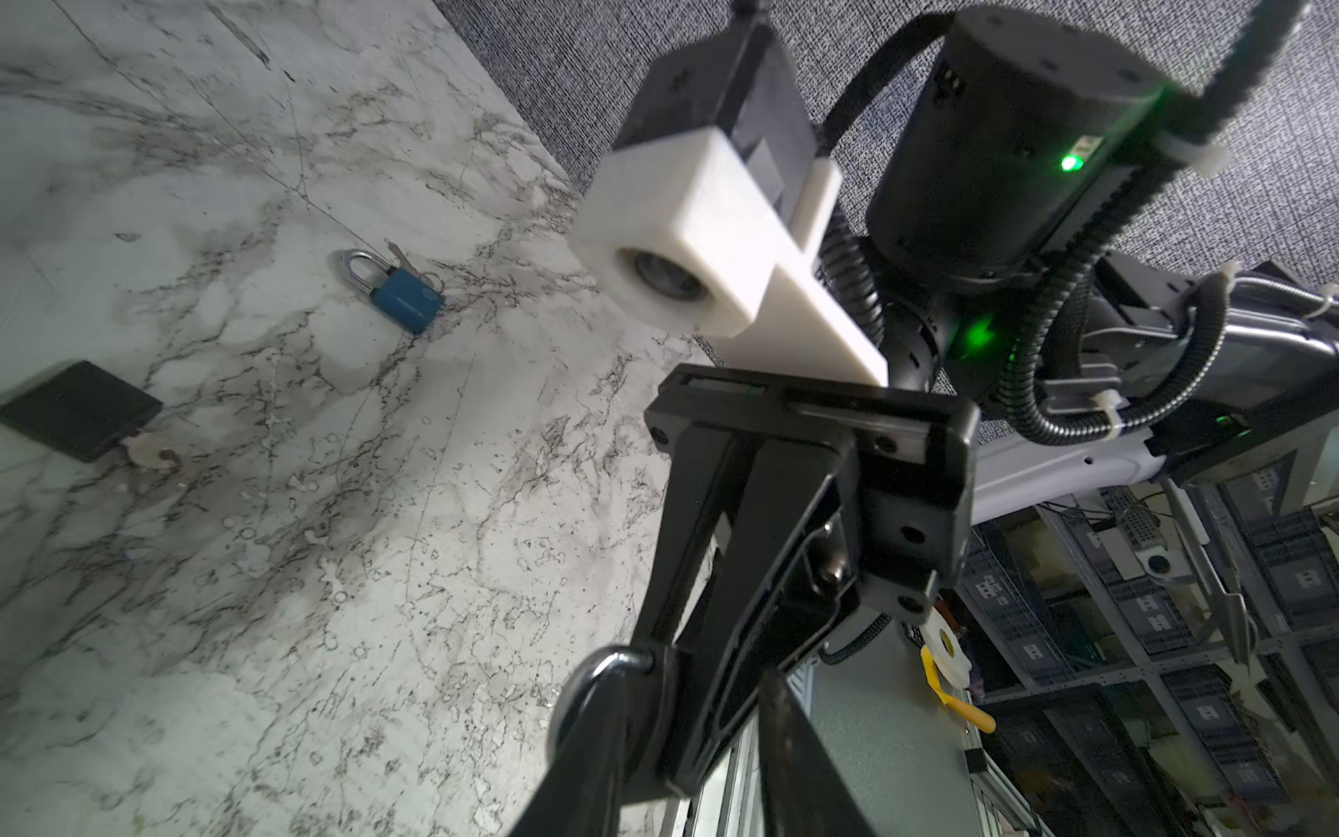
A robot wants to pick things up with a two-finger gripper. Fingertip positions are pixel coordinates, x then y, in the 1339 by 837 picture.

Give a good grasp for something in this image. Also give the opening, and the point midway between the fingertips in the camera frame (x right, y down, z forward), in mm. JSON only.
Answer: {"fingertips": [[370, 331], [422, 272]], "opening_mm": 74, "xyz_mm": [-204, -85, 326]}

